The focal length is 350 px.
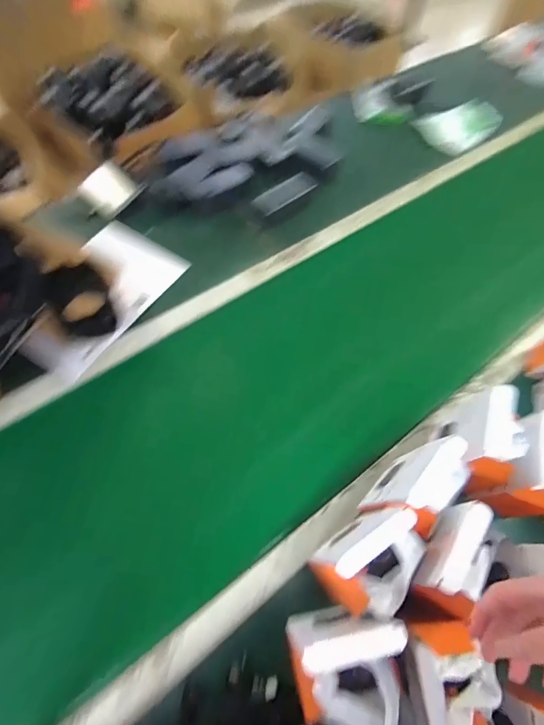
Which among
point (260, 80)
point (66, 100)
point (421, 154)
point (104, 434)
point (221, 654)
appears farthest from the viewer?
point (260, 80)

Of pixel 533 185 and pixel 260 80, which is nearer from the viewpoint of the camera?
pixel 533 185

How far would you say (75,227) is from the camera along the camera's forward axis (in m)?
0.75

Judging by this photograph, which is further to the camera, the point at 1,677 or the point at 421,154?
the point at 421,154

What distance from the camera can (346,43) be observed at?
209.7 cm

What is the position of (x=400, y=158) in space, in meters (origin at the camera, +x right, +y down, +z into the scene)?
(0.389, -0.616, 1.069)

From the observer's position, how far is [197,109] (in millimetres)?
1569

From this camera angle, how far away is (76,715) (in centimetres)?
41.6

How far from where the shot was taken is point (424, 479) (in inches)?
15.34

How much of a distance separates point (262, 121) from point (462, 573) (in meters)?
1.04

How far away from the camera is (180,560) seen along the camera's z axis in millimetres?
511

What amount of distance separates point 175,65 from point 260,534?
216.4 centimetres

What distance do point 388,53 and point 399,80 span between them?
1.58 metres

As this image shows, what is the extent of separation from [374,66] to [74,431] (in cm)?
270.8

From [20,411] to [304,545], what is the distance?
0.51 meters

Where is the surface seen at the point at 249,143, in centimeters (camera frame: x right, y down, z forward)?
(-5.4, -53.2, 85.7)

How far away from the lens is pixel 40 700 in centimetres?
42.9

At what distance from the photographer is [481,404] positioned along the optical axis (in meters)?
0.44

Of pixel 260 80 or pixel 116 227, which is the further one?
pixel 260 80

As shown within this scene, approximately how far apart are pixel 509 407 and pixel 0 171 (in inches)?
80.44

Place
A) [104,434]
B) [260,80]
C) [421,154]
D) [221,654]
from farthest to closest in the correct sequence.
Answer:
[260,80] > [421,154] > [104,434] > [221,654]

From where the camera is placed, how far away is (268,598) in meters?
0.48

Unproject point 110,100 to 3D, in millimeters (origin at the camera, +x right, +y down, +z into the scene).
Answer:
(-669, -1085, 1463)
